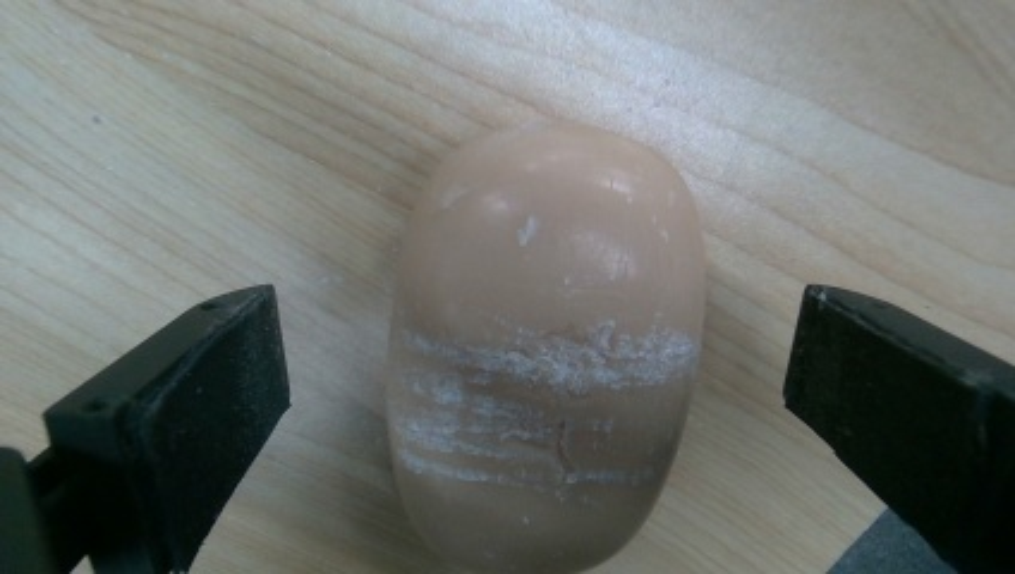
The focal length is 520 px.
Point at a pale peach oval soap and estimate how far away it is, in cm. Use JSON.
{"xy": [546, 316], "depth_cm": 7.5}
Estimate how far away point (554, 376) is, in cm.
7.7
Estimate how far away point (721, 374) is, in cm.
12.2
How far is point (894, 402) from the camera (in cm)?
7.1
